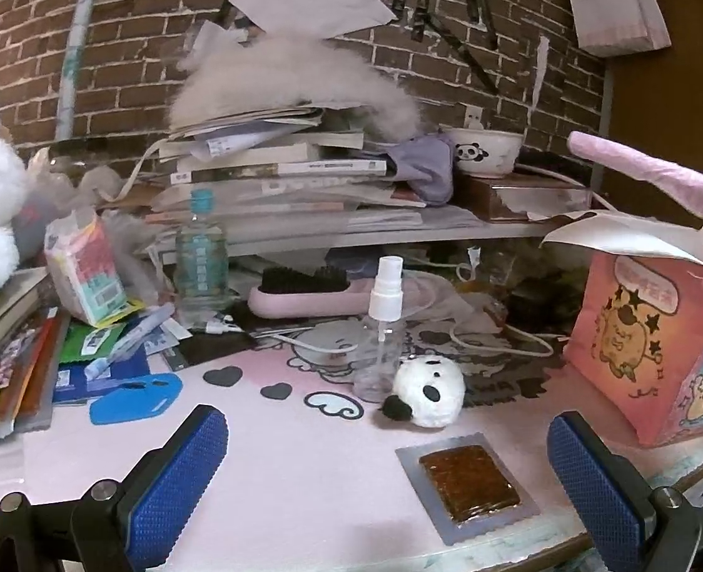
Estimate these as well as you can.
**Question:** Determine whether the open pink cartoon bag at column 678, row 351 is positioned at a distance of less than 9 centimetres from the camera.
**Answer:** no

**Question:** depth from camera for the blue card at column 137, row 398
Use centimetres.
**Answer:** The camera is 22.3 centimetres from the blue card at column 137, row 398.

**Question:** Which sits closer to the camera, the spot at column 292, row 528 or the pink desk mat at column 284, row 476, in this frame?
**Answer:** The spot at column 292, row 528 sits closer.

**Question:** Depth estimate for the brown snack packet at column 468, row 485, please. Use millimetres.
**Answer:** Roughly 181 millimetres.

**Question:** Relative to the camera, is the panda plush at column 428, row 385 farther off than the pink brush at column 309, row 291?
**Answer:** no

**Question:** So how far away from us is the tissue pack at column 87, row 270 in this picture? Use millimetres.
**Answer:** The tissue pack at column 87, row 270 sits about 272 millimetres away.

